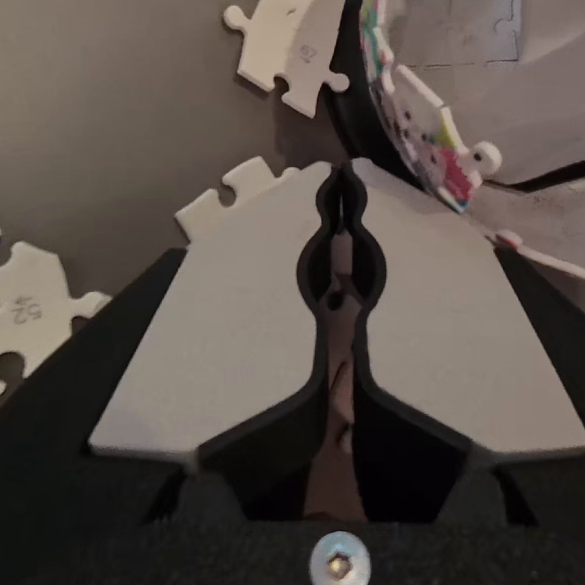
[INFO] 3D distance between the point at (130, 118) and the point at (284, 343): 7.3 cm
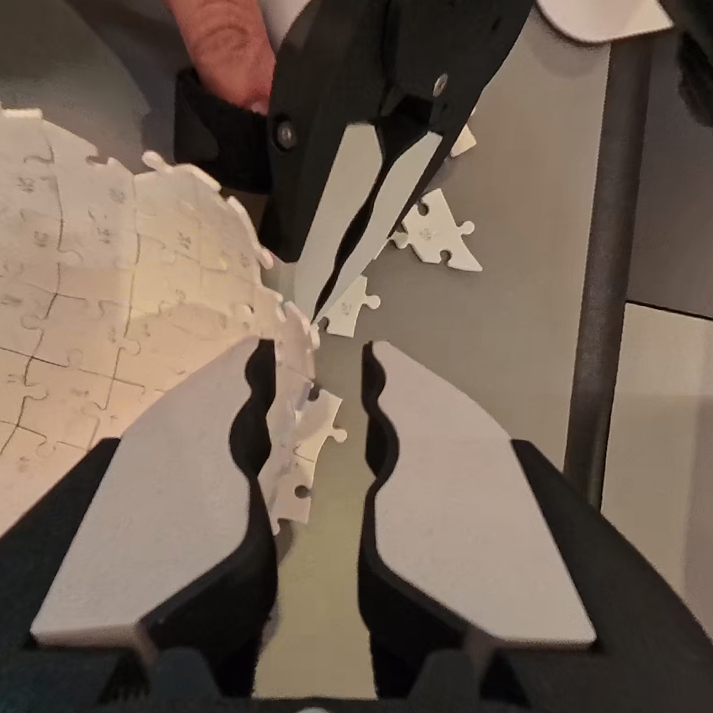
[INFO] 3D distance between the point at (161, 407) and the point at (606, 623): 8.0 cm
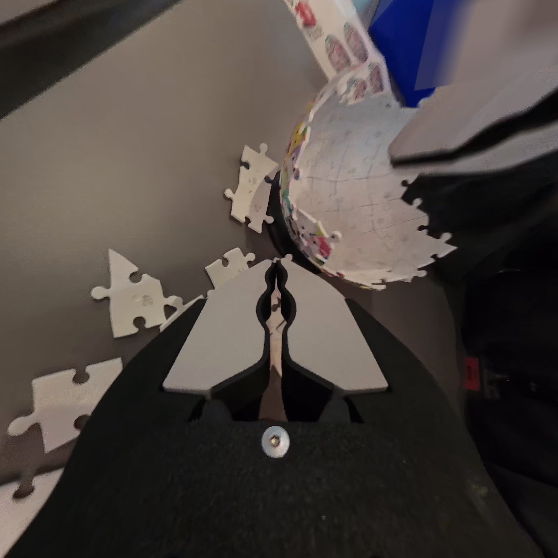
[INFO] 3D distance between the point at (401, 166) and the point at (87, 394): 16.9 cm
